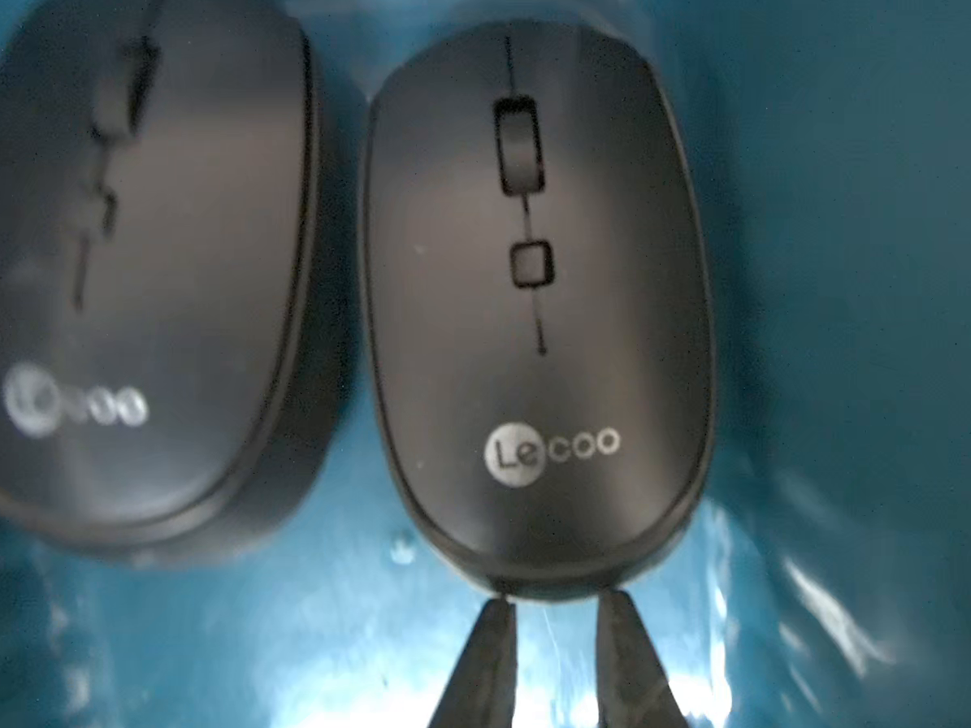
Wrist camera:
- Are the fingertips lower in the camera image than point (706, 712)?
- No.
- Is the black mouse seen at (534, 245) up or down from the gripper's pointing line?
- Shift up.
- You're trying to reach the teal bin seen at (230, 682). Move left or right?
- From what I can see, left.
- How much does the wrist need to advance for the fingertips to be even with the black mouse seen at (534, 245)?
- Around 18 mm forward.
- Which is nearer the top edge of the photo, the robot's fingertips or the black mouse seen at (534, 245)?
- The black mouse seen at (534, 245) is nearer the top of the photo than the robot's fingertips.
